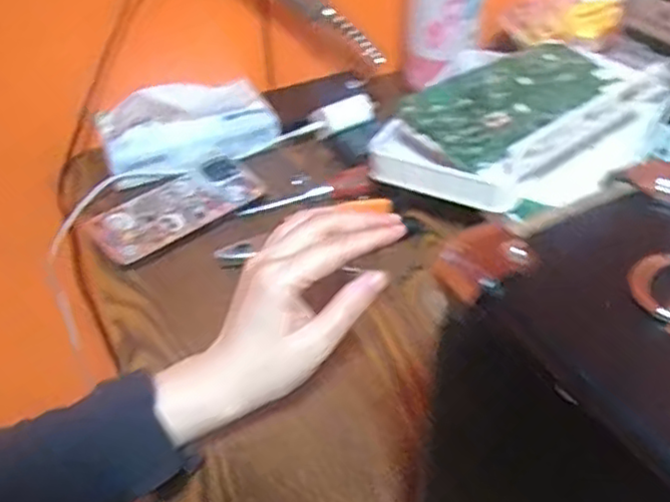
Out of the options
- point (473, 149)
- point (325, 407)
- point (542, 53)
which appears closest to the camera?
point (325, 407)

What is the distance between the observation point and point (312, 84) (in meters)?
0.689

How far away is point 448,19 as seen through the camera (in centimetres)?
63.2

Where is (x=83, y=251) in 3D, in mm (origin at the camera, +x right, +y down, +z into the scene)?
(-200, 0, 537)

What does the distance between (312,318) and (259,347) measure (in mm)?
33

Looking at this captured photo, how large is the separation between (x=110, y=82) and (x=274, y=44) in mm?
156

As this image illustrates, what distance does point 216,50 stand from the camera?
0.695 meters

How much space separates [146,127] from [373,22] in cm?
30.7

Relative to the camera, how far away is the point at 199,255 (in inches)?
21.66

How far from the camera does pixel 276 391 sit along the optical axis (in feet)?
1.178

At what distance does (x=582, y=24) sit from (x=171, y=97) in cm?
41.5

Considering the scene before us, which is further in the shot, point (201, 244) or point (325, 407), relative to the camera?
point (201, 244)

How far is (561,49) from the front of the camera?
0.574 metres

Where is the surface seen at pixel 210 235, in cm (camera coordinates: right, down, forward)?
(-10.2, -1.2, 55.6)

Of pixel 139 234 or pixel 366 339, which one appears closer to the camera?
pixel 366 339

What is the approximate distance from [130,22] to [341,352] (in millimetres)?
333

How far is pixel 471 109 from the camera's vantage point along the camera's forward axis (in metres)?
0.532

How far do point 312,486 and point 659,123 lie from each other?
403 millimetres

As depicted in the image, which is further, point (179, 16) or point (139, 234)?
point (179, 16)

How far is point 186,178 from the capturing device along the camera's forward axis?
0.598 m

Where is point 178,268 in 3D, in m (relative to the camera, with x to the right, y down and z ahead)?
(-0.127, 0.014, 0.546)

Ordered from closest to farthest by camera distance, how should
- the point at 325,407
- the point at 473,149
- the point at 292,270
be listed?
the point at 292,270
the point at 325,407
the point at 473,149

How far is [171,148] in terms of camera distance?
599 millimetres
